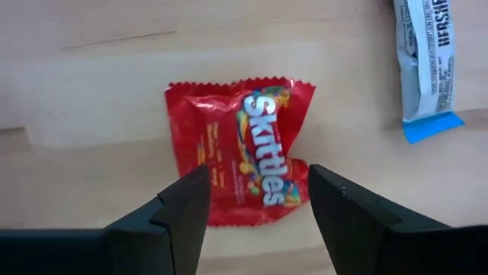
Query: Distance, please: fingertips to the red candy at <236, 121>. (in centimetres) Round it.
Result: 3
